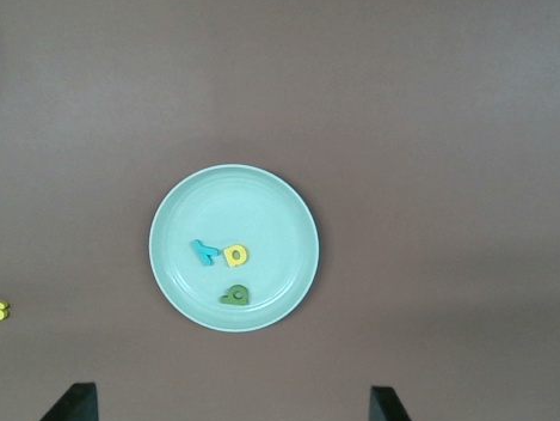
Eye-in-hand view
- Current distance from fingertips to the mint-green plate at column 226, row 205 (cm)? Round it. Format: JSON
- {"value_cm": 40}
